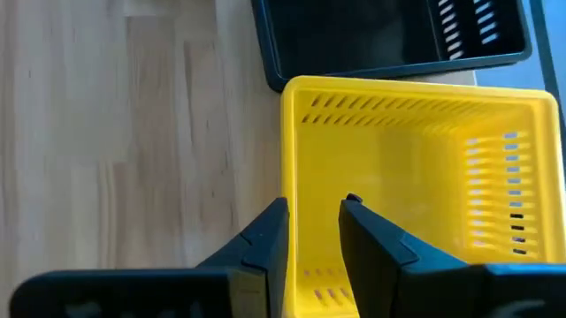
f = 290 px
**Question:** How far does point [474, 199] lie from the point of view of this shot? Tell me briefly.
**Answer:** About 26.8 cm from the camera.

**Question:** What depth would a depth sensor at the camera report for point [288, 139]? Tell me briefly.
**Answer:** I'd say 17.7 cm.

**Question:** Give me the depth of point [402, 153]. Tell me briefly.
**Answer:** The depth is 26.6 cm.

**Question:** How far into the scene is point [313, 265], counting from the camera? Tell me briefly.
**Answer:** I'd say 24.4 cm.

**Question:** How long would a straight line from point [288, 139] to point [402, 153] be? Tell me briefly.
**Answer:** Just about 13.9 cm.

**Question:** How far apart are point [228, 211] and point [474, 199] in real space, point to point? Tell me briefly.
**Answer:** The distance is about 22.6 cm.

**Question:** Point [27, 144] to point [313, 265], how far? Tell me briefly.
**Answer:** Just about 23.9 cm.

